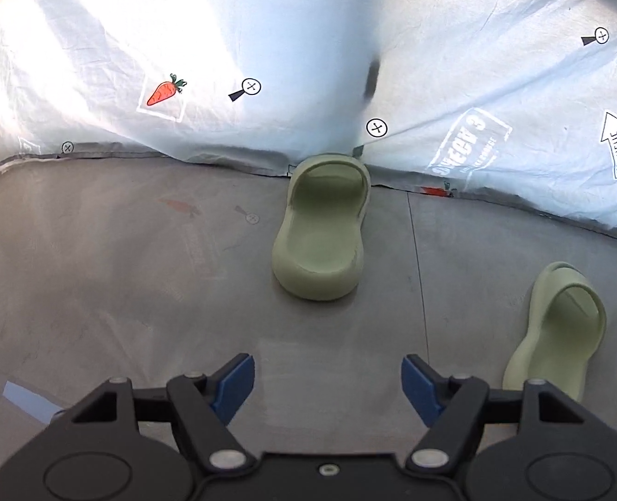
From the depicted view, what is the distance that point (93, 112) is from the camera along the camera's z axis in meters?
0.473

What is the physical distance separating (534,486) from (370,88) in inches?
18.36

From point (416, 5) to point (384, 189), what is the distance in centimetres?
27.5

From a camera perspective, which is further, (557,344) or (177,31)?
(177,31)

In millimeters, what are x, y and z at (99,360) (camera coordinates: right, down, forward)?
(-205, 102, 280)

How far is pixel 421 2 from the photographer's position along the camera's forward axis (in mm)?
319

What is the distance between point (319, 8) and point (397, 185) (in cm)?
28.6

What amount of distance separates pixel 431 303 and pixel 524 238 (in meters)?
0.236

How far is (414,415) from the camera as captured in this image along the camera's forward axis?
0.269 meters

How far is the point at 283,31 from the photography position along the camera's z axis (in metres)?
0.374

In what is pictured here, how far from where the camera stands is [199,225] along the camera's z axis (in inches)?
16.64

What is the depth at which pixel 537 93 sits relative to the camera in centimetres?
37.0

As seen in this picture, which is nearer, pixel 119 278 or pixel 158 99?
pixel 119 278

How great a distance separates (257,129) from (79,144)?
1.163 ft

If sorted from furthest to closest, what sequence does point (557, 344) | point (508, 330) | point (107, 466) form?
1. point (508, 330)
2. point (557, 344)
3. point (107, 466)

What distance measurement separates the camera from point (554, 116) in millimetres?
383

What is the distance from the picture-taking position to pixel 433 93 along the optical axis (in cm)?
41.2

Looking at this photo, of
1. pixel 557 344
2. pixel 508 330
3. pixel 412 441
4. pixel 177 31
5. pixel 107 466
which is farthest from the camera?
pixel 177 31

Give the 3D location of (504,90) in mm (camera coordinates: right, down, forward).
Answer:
(262, -225, 382)

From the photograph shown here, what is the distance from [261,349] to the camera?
1.010 ft

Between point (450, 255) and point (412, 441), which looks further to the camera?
point (450, 255)

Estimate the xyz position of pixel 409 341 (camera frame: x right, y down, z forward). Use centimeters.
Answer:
(10.0, 8.9, 32.4)

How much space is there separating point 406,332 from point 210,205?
297 millimetres
